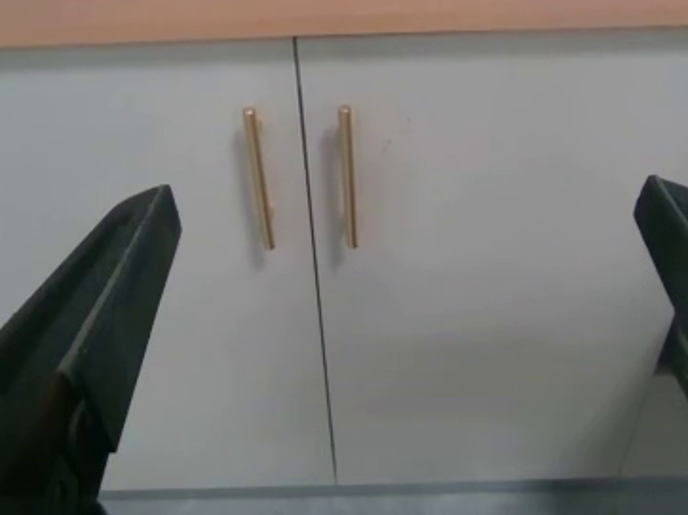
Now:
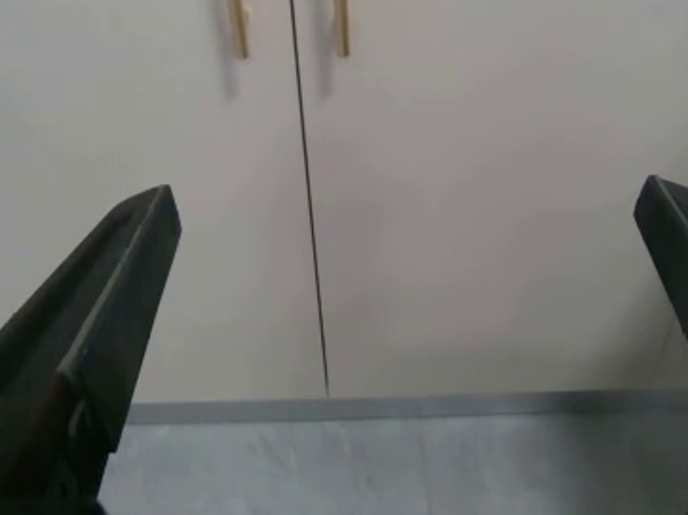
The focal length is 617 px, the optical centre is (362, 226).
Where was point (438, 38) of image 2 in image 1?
[431, 226]
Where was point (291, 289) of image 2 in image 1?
[305, 402]
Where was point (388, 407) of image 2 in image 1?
[389, 484]
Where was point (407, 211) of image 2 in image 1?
[405, 346]
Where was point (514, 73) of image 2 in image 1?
[494, 248]
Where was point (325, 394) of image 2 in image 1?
[333, 479]
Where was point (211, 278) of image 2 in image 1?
[237, 394]
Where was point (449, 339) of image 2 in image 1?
[441, 438]
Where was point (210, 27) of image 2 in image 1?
[241, 218]
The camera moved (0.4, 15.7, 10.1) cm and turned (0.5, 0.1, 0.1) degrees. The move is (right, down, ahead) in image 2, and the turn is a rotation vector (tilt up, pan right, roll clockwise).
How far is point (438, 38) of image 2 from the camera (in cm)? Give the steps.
Match in image 1: (431, 226)
Lens distortion: small
Without the rotation = (431, 226) rotated by (-0.5, -0.1, -0.1) degrees = (430, 231)
Shift in y = 231 - 38 = 193 px
Pixels from centre = 231 - 226 = 5 px
Depth = (focal length × move down - pixels from centre × move ahead) / shift = (617 × 15.7 - 5 × 10.1) / 193 = (9686.9 - 50.5) / 193 = 9636.4 / 193 = 49.9 cm
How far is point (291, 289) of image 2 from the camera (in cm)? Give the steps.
Match in image 1: (305, 402)
Lens distortion: small
Without the rotation = (305, 402) rotated by (-0.5, -0.1, -0.1) degrees = (304, 408)
Shift in y = 408 - 289 = 119 px
Pixels from centre = 408 - 226 = 182 px
Depth = (focal length × move down - pixels from centre × move ahead) / shift = (617 × 15.7 - 182 × 10.1) / 119 = (9686.9 - 1838.2) / 119 = 7848.7 / 119 = 66.0 cm
